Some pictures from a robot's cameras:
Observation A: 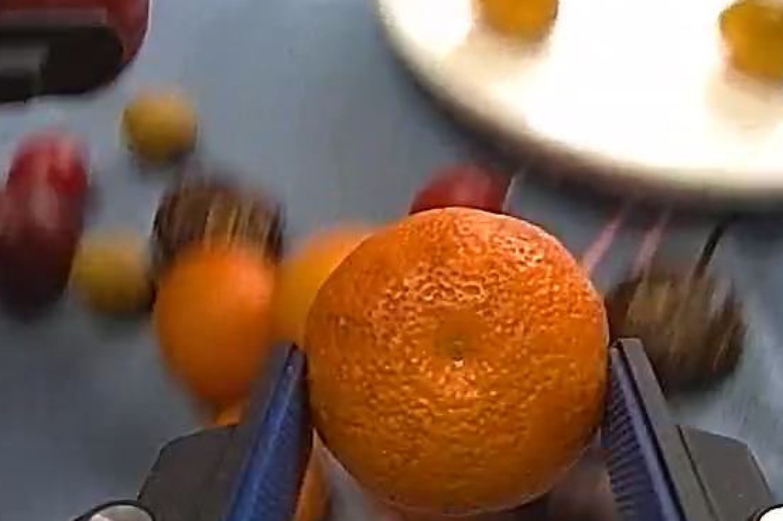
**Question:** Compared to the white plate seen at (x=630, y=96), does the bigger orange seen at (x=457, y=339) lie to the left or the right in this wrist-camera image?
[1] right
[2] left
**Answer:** 2

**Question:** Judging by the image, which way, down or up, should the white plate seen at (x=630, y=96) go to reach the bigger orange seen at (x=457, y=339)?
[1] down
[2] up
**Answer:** 1

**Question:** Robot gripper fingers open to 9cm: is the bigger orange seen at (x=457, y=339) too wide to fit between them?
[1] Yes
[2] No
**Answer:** 2

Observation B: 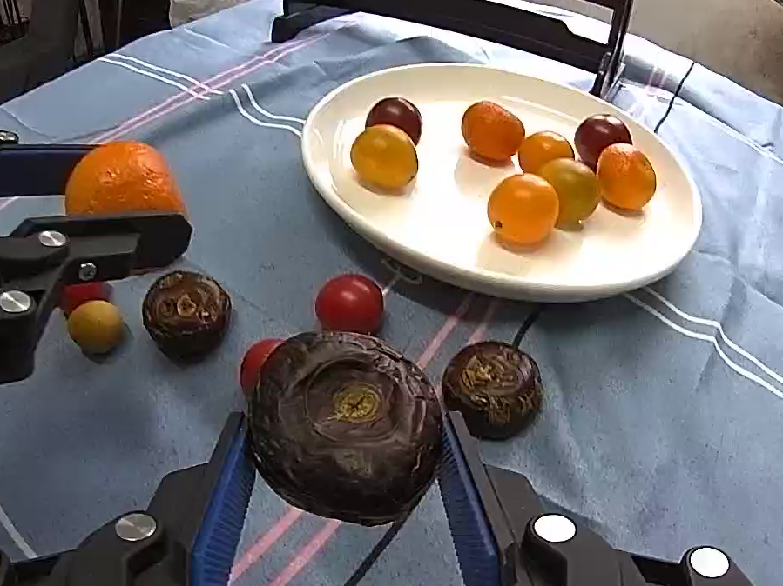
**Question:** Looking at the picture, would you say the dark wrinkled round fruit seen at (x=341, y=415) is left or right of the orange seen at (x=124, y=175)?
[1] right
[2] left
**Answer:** 1

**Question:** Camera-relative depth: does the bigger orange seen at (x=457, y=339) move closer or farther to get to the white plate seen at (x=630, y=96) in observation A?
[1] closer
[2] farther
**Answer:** 2

